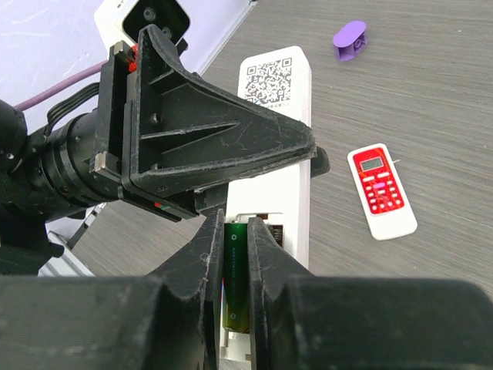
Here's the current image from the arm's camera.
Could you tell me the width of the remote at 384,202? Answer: 5.3 cm
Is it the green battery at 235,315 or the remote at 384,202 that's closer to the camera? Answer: The green battery
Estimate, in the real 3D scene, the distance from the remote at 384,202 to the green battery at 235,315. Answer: 34.8 cm
